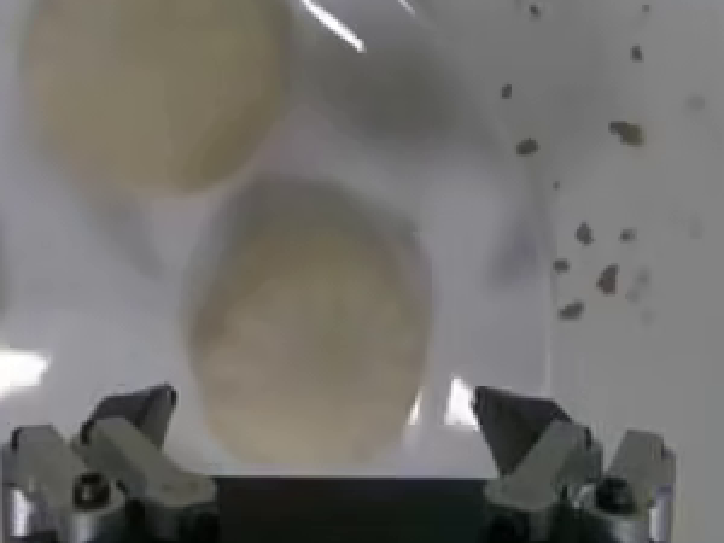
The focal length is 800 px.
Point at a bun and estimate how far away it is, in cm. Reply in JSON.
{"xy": [310, 322], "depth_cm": 27.9}
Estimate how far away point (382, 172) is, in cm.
28.0
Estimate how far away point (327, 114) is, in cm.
27.6
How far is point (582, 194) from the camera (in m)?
0.309
